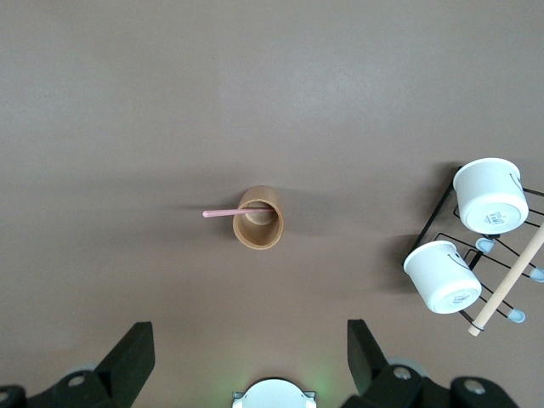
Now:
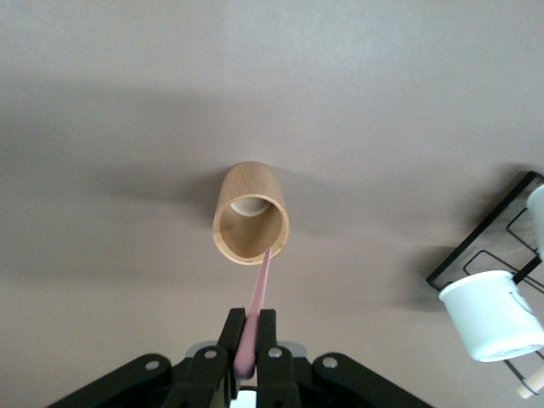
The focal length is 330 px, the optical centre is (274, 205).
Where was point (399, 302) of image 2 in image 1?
[385, 286]
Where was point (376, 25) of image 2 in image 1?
[317, 85]
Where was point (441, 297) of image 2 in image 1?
[405, 267]
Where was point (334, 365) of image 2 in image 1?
on the gripper
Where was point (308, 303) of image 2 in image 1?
[311, 295]
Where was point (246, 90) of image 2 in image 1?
[238, 140]
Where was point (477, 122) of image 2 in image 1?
[407, 137]
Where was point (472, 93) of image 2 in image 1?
[396, 118]
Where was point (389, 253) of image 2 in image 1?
[366, 245]
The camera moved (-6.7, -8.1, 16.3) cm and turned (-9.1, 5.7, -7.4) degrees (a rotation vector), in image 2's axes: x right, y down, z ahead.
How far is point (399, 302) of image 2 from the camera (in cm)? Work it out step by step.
Same point in image 1: (385, 286)
Lens distortion: small
With the camera's turn undone = (385, 286) rotated by (9.1, -5.7, 7.4) degrees = (340, 242)
Disparity in y = 242 - 302 = -60 px
Pixels from centre = 242 - 205 = 37 px
Depth = (focal length * move down - pixels from centre * move ahead) / disparity = (330 * (-8.1) - 37 * 16.3) / (-60) = (-2673 - 603.1) / (-60) = -3276.1 / (-60) = 54.6 cm
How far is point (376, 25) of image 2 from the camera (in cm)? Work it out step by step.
Same point in image 1: (317, 85)
Lens distortion: small
With the camera's turn undone = (317, 85) rotated by (9.1, -5.7, 7.4) degrees = (305, 28)
Disparity in x = 305 - 376 = -71 px
Pixels from centre = 305 - 274 = 31 px
Depth = (focal length * move right - pixels from centre * move ahead) / disparity = (330 * (-6.7) - 31 * 16.3) / (-71) = (-2211 - 505.3) / (-71) = -2716.3 / (-71) = 38.3 cm
